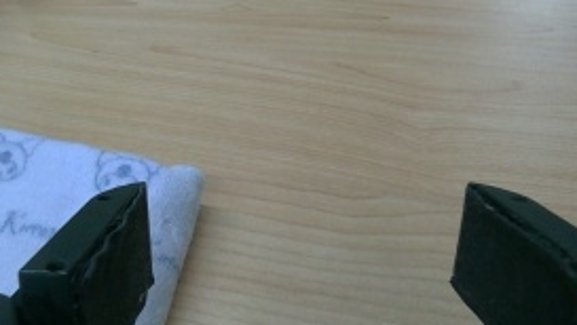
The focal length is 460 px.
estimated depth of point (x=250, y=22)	30.3 centimeters
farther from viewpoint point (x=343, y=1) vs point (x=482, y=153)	point (x=343, y=1)
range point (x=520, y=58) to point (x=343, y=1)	11.9 centimeters
